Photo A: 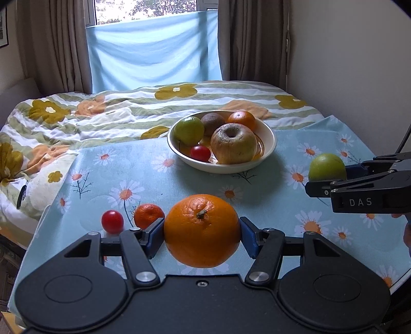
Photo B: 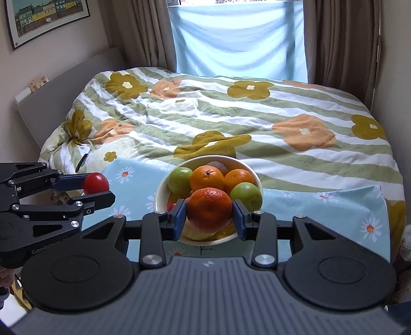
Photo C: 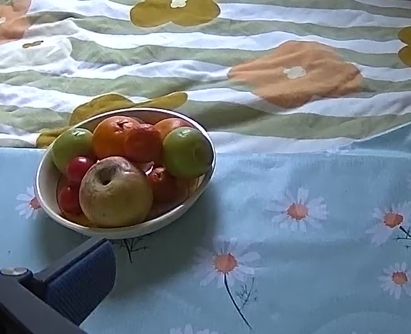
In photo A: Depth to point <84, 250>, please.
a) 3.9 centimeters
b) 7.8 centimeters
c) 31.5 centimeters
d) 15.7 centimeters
b
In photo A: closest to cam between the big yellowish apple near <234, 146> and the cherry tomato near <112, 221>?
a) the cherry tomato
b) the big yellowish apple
a
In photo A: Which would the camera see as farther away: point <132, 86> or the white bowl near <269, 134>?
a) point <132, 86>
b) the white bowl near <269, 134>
a
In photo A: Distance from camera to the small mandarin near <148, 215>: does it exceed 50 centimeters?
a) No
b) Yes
a
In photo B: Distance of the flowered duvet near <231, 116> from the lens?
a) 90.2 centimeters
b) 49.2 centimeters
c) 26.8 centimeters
a
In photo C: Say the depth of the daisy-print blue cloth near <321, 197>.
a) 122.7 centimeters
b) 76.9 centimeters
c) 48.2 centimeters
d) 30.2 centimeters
c
